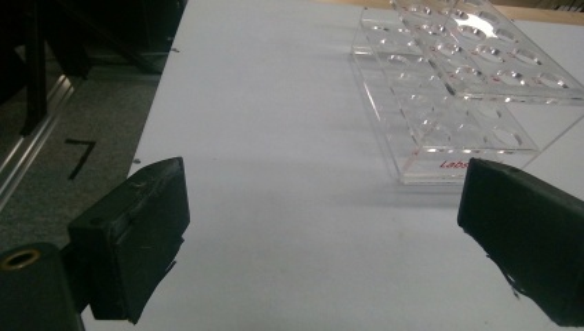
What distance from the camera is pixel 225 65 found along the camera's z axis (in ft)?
0.820

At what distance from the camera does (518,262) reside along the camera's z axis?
77 mm

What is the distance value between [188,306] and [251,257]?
35mm

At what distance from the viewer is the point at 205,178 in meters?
0.174

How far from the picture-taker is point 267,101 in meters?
0.226

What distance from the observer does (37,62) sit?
991 millimetres

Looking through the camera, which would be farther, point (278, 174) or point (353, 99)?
point (353, 99)

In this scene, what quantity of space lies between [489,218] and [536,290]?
0.020 meters

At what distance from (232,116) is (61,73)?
139.2 cm

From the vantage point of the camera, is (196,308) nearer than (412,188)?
Yes

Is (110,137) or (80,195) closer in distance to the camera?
(80,195)

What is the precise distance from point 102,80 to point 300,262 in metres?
1.423

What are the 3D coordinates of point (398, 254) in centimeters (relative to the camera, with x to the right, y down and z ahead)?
(5.8, 4.8, 15.9)

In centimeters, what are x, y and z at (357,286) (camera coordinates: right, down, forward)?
(3.3, 5.9, 14.5)

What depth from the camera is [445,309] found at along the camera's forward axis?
14.3 cm

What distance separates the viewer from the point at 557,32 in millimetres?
377

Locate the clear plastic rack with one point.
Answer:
(467, 88)

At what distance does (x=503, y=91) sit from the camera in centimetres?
14.0
